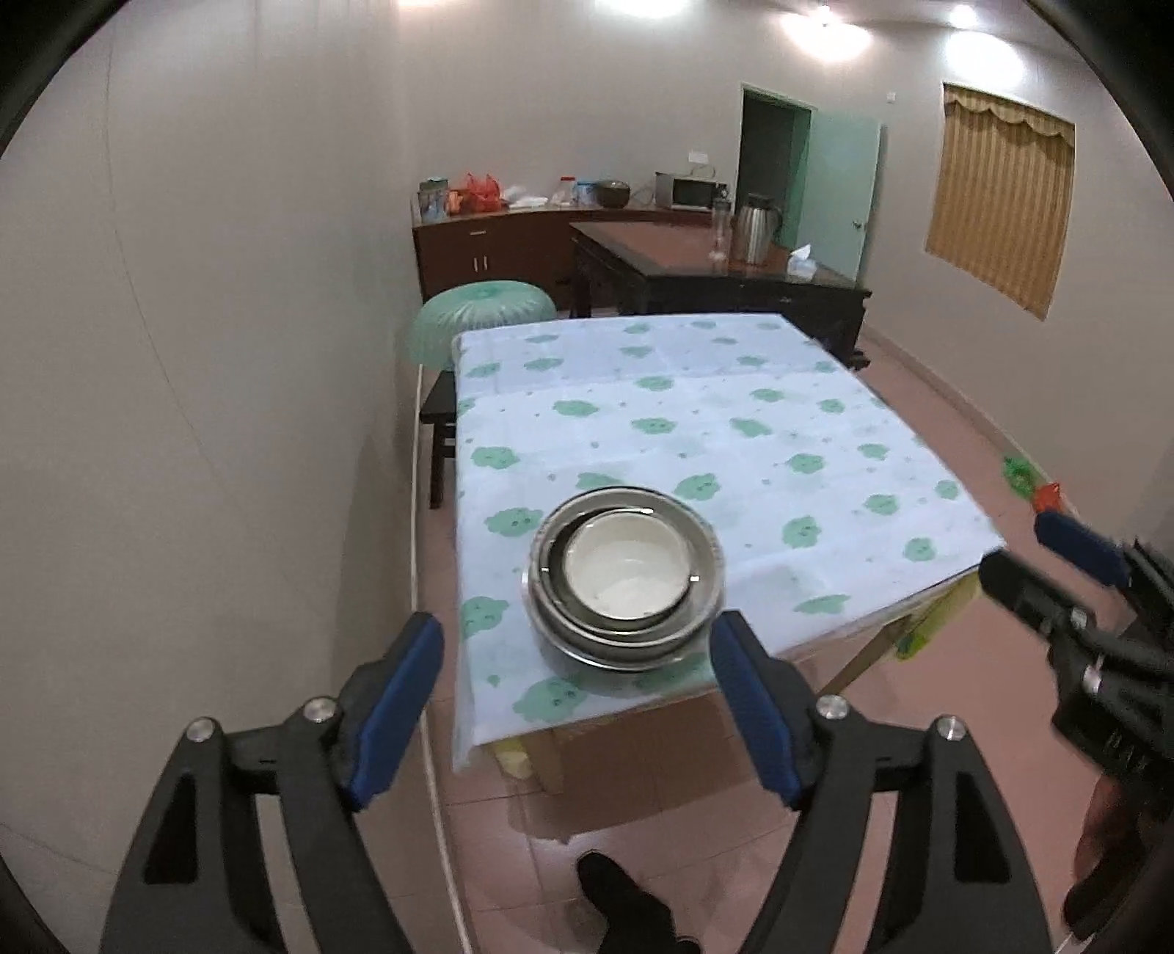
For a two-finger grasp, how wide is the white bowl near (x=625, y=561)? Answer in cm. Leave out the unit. 10.6
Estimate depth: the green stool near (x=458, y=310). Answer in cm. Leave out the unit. 144.9
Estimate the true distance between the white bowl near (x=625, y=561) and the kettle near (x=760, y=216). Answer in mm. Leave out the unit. 1456
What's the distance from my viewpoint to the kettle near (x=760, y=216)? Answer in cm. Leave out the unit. 121.9
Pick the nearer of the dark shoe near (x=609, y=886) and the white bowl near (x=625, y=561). white bowl
